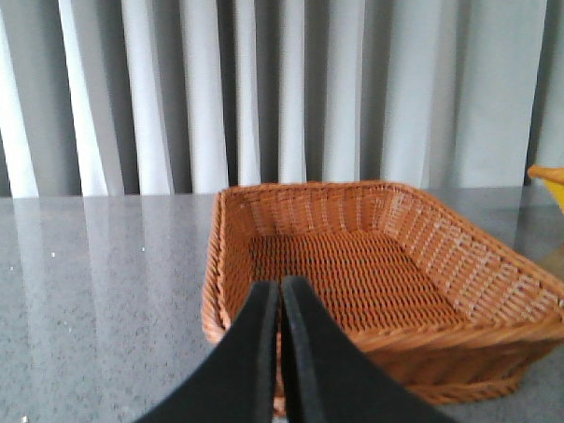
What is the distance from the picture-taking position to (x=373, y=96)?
0.762 meters

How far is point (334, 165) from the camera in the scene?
2.564 ft

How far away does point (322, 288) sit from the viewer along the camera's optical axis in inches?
16.74

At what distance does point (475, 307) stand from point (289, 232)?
0.242 meters

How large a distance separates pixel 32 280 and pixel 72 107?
39.1 centimetres

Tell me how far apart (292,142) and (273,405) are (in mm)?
695

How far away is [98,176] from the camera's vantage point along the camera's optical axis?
29.81 inches

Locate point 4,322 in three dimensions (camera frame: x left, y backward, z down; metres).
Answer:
(0.233, -0.393, 0.093)

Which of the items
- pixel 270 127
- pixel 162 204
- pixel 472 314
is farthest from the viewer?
pixel 270 127

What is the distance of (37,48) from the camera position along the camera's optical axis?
27.80 inches

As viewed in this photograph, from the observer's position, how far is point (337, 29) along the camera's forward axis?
2.309ft

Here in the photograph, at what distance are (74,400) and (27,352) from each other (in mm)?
77

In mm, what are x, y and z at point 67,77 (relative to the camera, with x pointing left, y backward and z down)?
(349, -747, -219)

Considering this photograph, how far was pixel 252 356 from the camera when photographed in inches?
3.09

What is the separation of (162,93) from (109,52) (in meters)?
0.101

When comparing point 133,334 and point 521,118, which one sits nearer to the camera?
point 133,334

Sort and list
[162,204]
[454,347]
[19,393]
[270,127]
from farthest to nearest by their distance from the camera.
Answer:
[270,127] → [162,204] → [19,393] → [454,347]

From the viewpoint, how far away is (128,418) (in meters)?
0.287

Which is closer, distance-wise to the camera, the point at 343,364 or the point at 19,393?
the point at 343,364

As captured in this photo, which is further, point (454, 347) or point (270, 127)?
point (270, 127)

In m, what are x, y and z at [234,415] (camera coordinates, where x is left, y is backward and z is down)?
(0.006, -0.063, 0.027)

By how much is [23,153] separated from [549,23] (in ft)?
2.828

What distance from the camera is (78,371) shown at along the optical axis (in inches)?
13.05
